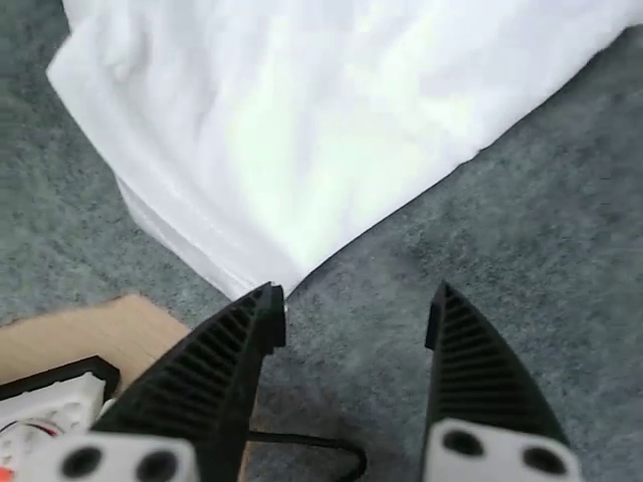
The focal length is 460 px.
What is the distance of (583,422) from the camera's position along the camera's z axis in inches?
9.65

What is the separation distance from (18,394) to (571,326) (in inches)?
10.38

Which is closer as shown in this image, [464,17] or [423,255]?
[464,17]

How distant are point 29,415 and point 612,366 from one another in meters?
0.28

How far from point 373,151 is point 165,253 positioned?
0.10m

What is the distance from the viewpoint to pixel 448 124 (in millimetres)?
185

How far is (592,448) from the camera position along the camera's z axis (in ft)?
0.83

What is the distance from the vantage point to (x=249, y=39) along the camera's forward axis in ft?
0.56

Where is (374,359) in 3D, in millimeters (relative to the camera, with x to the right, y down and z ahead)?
(29, 61, 222)

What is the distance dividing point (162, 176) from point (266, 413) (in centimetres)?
12.6

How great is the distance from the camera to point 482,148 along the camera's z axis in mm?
190

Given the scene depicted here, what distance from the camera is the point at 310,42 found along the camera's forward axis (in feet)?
0.56

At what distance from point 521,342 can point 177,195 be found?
0.18 m

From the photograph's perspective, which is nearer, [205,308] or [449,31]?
[449,31]

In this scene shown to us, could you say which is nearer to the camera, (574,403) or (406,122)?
(406,122)

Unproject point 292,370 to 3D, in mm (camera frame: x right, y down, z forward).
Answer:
(-11, 65, 221)

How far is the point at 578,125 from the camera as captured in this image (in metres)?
0.19

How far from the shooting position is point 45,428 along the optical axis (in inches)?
7.88

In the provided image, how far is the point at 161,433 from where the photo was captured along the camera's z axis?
80 mm

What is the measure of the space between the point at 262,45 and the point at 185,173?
5.8cm

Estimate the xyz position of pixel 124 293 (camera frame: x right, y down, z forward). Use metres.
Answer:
(-0.084, 0.026, 0.202)
